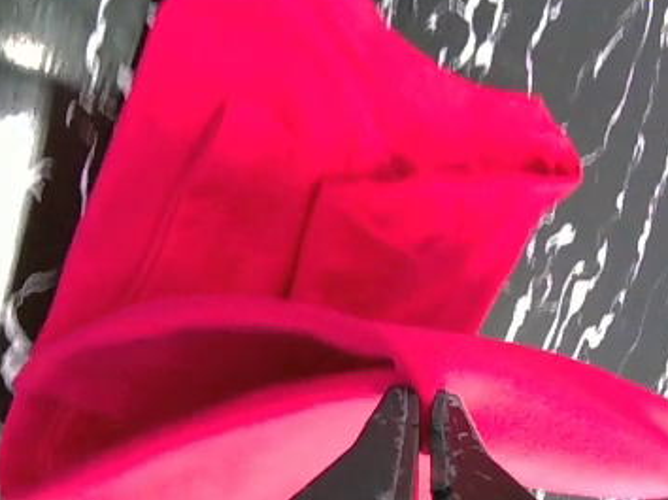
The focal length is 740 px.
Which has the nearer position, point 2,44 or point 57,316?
point 2,44

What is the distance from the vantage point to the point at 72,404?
0.262m

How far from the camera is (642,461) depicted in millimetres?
240

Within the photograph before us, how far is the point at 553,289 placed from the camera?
423 millimetres

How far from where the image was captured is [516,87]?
35.4 centimetres

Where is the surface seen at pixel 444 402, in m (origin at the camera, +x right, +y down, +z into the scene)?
(0.020, 0.028, 0.130)

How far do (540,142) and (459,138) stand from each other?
5.1 cm

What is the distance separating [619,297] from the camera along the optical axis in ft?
1.509

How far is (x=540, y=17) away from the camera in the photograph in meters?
0.346

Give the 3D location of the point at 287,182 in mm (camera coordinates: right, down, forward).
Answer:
(-18, -27, 305)

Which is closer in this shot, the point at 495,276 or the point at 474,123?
the point at 474,123

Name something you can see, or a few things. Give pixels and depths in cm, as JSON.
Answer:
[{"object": "cloth", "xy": [319, 231], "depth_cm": 31.8}]

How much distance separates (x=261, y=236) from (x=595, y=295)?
0.786 feet

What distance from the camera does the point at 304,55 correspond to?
0.289 m

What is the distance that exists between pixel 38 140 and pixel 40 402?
0.089m

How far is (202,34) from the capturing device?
269mm

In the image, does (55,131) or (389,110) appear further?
(389,110)

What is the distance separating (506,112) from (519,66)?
0.022m
